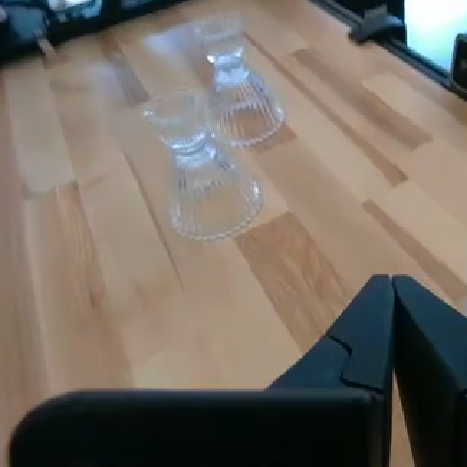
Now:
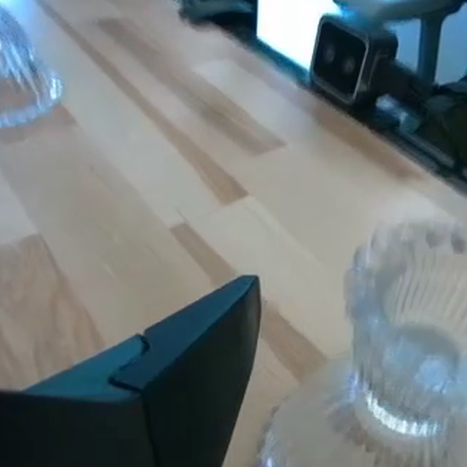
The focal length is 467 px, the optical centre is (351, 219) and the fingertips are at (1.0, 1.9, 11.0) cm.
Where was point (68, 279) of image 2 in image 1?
[311, 236]
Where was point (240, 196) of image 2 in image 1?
[403, 179]
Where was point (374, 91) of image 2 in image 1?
out of view
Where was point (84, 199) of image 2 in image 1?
[310, 187]
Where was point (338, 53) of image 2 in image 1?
out of view
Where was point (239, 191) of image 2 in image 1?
[402, 176]
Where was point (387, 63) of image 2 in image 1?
out of view
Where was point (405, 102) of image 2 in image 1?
out of view
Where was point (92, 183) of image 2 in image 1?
[313, 177]
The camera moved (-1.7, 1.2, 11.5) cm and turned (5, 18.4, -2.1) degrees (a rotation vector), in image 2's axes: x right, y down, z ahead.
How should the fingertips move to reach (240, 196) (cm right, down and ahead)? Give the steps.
Match in image 1: (403, 179)
Lens distortion: small
With the camera's turn undone = (403, 179) rotated by (-5, -18.4, 2.1) degrees = (252, 219)
Shift in y = 219 − 196 = 23 px
Pixels from centre = 219 − 219 = 0 px
Depth = (focal length × move down − pixels from centre × move ahead) / shift = (467 × 1.2 − 0 × 11.5) / 23 = (560.4 − 0) / 23 = 560.4 / 23 = 24.4 cm
Right of the camera = (x − centre x) × depth / focal length = (240 − 351) × 24.4 / 467 = -5.8 cm
Down from the camera = (y − centre y) × depth / focal length = (196 − 219) × 24.4 / 467 = -1.2 cm
From the fingertips = (right, down, depth) − fingertips = (-5.8, -1.2, 24.4) − (1.0, 1.9, 11.0) = (-6.8, -3.1, 13.4) cm
Between the fingers? no
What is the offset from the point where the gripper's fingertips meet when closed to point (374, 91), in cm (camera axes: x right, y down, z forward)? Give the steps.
Match in image 1: out of view, so can't triangulate
Depth ≈ 29.4 cm
Right of the camera = (x − centre x) × depth / focal length = (374 − 351) × 29.4 / 467 = 1.4 cm
Down from the camera = (y − centre y) × depth / focal length = (91 − 219) × 29.4 / 467 = -8.1 cm
From the fingertips = (right, down, depth) − fingertips = (1.4, -8.1, 29.4) − (1.0, 1.9, 11.0) = (0.4, -10.0, 18.4) cm
Between the fingers? no
